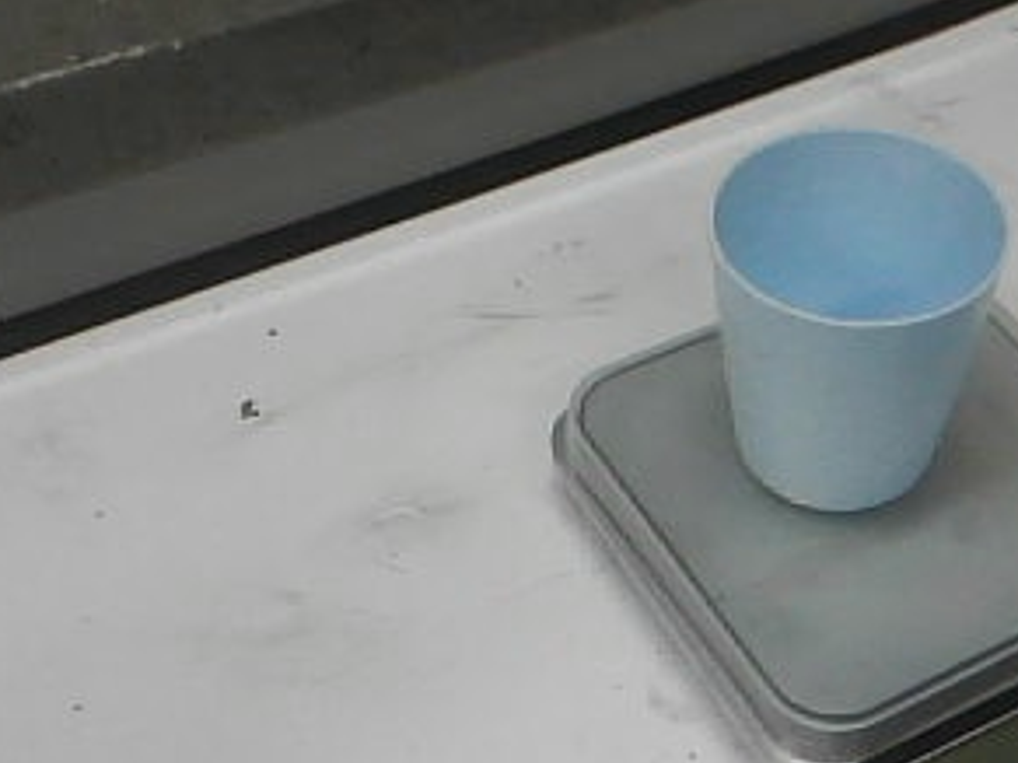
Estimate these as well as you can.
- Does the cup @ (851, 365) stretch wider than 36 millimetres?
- Yes.
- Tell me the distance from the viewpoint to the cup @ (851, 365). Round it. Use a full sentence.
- Looking through the camera, the cup @ (851, 365) is about 41 centimetres away.
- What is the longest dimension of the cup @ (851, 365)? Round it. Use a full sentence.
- The estimated length of the cup @ (851, 365) is 10 centimetres.
